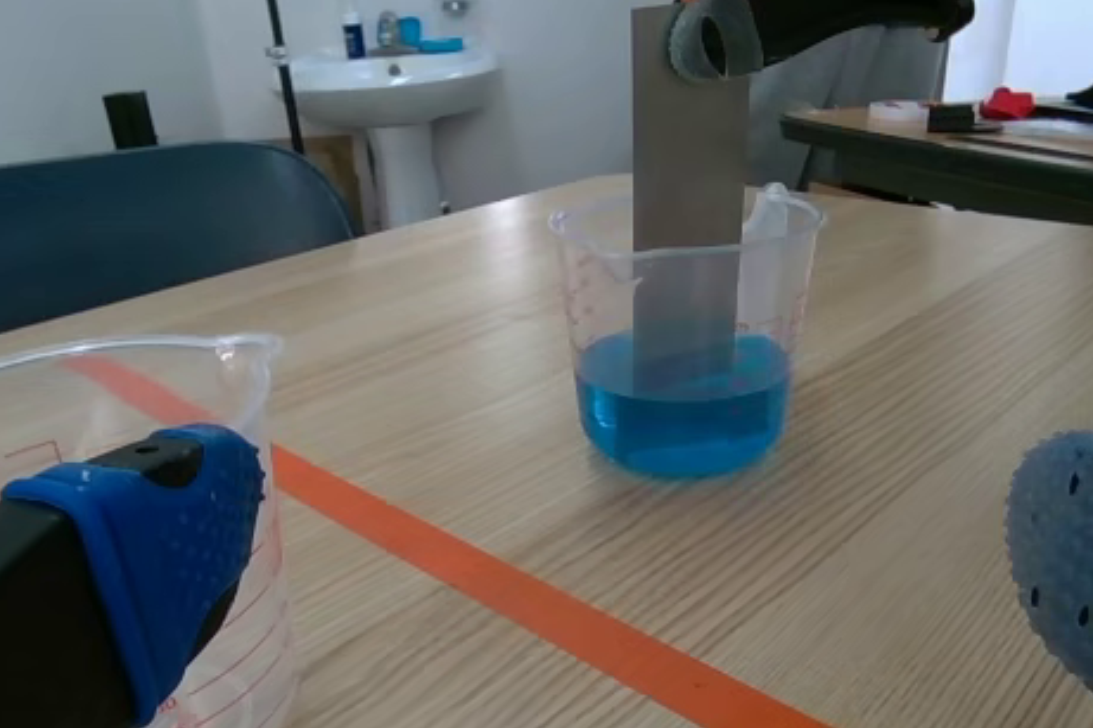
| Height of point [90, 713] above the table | 103 millimetres. |
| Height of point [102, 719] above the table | 101 millimetres. |
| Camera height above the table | 158 millimetres. |
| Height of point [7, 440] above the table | 71 millimetres. |
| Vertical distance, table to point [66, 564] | 117 millimetres. |
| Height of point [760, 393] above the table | 32 millimetres. |
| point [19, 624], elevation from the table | 116 millimetres. |
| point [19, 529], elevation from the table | 121 millimetres. |
